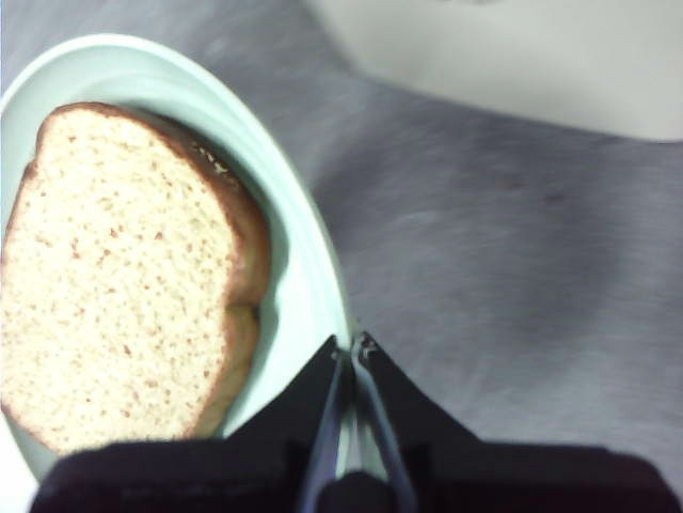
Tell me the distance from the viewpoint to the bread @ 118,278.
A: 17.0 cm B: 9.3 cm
A
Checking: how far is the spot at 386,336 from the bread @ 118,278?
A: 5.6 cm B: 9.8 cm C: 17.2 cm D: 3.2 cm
C
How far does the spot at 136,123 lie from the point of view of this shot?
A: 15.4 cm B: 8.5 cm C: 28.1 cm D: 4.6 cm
A
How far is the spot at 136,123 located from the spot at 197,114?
2.1 cm.
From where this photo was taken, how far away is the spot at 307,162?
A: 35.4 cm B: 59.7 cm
A
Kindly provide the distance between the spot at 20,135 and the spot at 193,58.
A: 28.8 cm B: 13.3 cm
A
